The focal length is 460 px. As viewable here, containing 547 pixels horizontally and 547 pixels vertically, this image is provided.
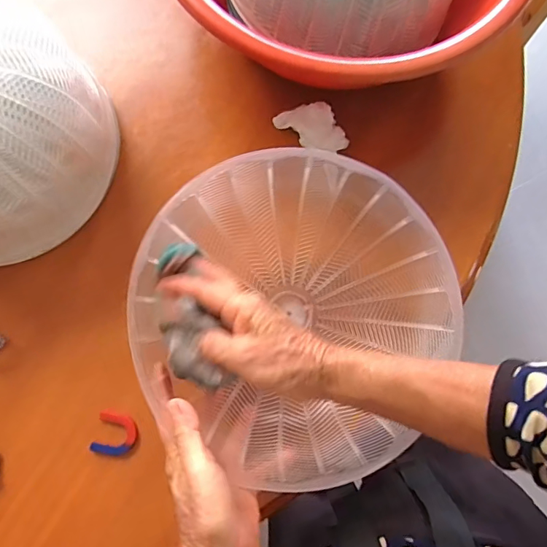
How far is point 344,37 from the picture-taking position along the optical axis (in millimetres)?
436

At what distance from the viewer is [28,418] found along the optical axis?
1.482ft

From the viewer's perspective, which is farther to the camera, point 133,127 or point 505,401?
point 133,127

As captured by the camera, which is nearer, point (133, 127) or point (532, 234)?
point (133, 127)

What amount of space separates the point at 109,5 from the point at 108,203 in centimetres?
23.0

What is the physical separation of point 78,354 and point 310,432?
23.7cm

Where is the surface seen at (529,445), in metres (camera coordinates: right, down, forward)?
(0.150, 0.101, 0.266)

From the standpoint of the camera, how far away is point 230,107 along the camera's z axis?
510 mm

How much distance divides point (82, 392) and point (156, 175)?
23.0 centimetres

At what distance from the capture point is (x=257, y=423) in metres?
0.42

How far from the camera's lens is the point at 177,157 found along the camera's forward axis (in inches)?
19.90

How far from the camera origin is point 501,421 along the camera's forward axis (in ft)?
0.90

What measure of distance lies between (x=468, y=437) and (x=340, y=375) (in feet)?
0.29

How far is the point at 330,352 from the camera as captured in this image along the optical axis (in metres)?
0.32

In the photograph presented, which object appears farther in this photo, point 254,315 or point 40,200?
point 40,200

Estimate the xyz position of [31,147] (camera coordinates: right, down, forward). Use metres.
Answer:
(-0.194, -0.101, 0.383)

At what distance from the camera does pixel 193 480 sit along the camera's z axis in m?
0.31

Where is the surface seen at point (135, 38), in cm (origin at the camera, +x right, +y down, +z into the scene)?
(-15.3, -26.2, 52.4)

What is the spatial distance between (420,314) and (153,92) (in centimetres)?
36.9

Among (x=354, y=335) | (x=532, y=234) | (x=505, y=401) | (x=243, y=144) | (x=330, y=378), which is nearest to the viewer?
(x=505, y=401)

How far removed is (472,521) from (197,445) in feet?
0.76

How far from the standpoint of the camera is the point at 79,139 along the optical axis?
0.42 meters

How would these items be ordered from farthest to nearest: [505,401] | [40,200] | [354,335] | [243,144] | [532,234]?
1. [532,234]
2. [243,144]
3. [354,335]
4. [40,200]
5. [505,401]
